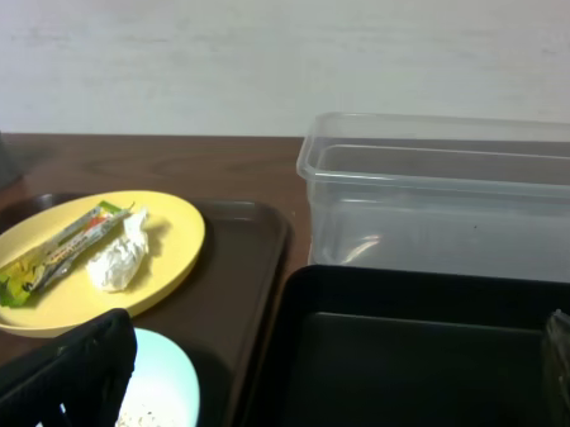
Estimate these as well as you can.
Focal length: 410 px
Operator: Suppose the picture is shown in a mirror. Does the snack wrapper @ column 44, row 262 then appear on the right?
Robot: Yes.
Operator: If the camera image were accidentally flipped horizontally once, which side of the gripper would the snack wrapper be on, left or right?
Robot: Right.
